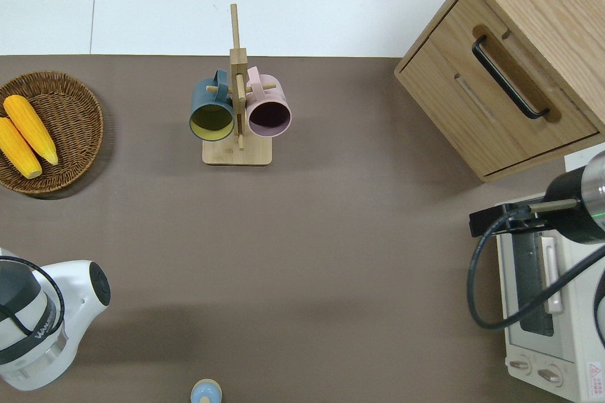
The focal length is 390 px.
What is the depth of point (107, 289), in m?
0.582
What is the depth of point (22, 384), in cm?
47.9
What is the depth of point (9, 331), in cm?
43.4
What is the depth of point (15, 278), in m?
0.443
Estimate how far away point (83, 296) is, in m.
0.537
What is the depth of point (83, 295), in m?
0.537
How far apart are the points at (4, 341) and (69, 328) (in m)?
0.082
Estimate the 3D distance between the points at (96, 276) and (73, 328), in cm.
7.4
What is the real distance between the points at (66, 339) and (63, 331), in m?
0.012
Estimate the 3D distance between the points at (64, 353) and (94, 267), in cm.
11.9
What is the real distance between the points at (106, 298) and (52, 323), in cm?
9.0
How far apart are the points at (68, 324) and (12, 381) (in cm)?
8.6
